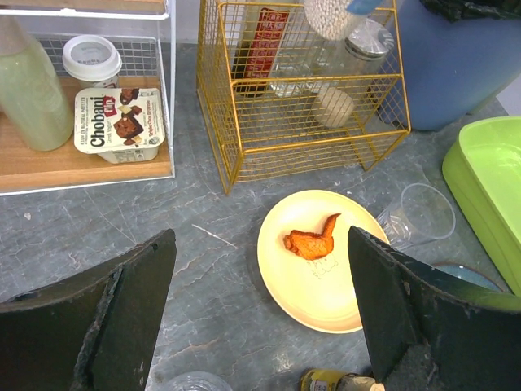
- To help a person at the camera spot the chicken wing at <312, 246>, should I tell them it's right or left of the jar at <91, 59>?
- Right
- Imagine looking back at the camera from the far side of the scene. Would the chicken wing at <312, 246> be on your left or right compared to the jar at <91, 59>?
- Left
